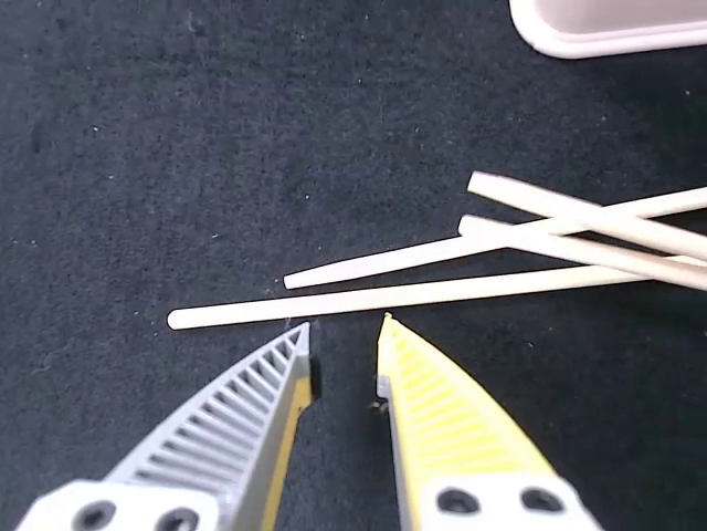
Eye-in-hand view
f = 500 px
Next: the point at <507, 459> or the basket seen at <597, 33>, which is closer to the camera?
The point at <507, 459>
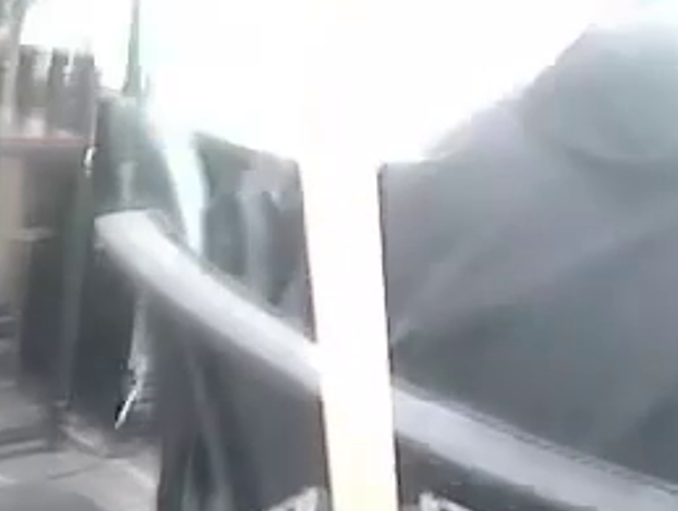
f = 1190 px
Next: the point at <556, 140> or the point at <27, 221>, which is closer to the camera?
The point at <556, 140>
